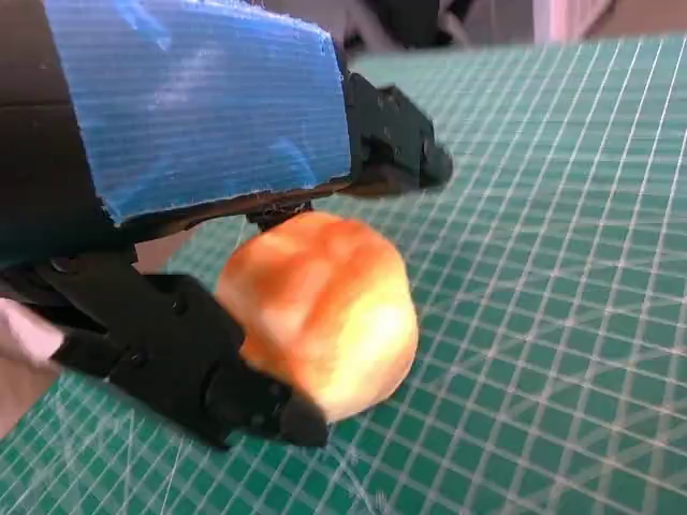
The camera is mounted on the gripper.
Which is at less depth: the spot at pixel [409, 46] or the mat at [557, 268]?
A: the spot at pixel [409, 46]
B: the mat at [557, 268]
B
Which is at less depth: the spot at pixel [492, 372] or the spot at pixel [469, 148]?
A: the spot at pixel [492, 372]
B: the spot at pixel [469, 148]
A
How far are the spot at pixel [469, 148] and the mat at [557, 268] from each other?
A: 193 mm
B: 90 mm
B
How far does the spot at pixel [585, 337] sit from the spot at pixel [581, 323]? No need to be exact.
5 mm.
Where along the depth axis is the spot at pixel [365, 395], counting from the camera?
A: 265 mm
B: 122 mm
B
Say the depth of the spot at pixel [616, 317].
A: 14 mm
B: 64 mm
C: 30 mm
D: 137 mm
D
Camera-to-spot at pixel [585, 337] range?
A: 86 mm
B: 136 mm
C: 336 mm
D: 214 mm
B
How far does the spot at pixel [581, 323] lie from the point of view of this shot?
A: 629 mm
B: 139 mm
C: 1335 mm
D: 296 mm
B
